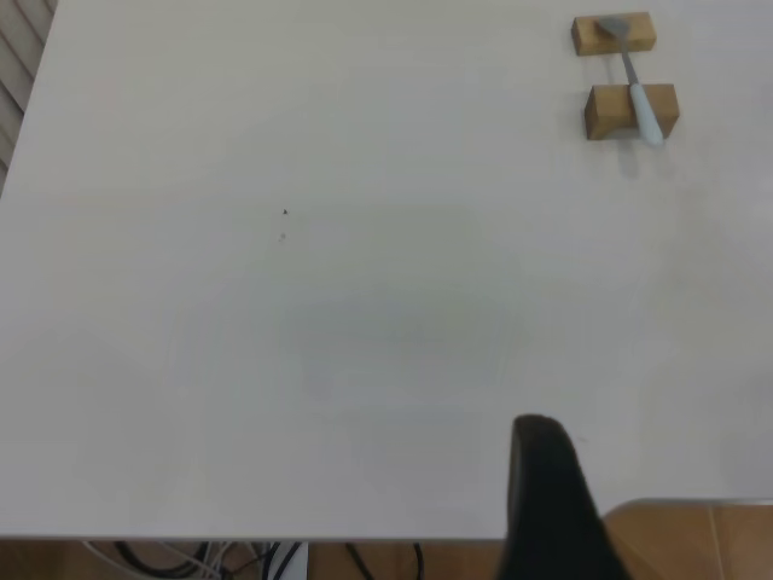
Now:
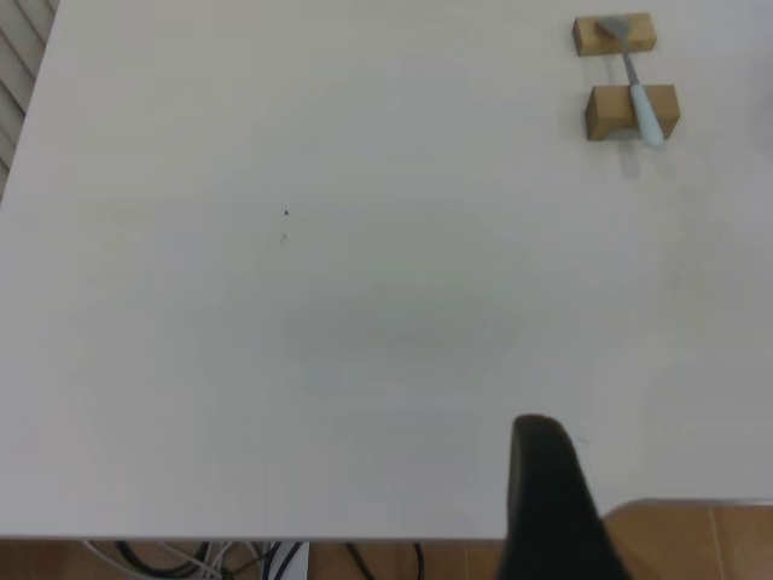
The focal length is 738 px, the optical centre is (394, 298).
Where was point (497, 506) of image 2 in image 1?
[495, 506]
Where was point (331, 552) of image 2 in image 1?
[330, 552]
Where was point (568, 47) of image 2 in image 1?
[567, 46]
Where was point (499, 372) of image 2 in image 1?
[498, 372]
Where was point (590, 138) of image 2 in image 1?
[589, 137]
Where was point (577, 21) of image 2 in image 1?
[577, 20]
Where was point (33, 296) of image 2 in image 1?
[31, 296]
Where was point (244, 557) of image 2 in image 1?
[243, 557]
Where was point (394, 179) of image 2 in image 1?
[393, 178]
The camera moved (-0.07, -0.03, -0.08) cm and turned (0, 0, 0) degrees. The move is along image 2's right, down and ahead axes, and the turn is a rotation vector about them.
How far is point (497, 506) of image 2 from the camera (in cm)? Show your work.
In image 1: (495, 506)
Lens distortion: small
Corrected for the turn = (495, 506) rotated by (0, 0, 0) degrees = (495, 506)
Parallax in x = 495 − 497 = -2 px, too small to triangulate
Depth by eye ≈ 44.5 cm
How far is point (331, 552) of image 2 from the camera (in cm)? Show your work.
In image 1: (330, 552)
Lens distortion: small
Corrected for the turn = (330, 552) rotated by (0, 0, 0) degrees = (330, 552)
Parallax in x = 330 − 331 = -1 px, too small to triangulate
Depth by eye ≈ 130.6 cm
